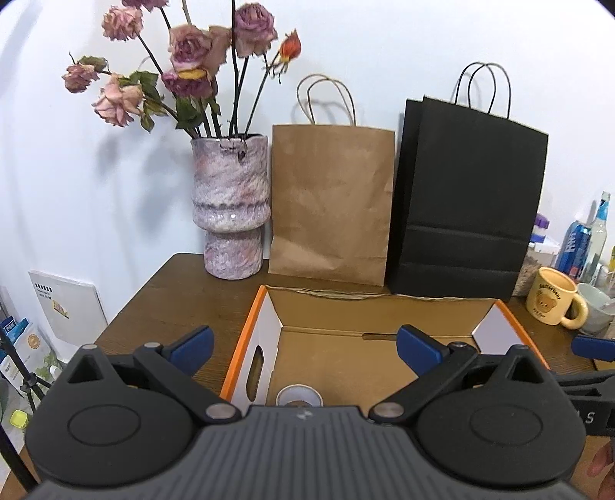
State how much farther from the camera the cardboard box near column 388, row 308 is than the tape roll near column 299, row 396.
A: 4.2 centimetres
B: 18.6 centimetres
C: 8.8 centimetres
C
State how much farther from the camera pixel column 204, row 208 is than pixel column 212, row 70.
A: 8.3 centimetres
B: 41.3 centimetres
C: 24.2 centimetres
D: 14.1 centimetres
D
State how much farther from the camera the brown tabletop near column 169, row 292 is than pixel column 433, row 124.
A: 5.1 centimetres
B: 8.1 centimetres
B
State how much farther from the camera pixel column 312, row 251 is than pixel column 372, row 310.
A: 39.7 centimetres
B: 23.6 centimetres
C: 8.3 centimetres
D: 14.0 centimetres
D
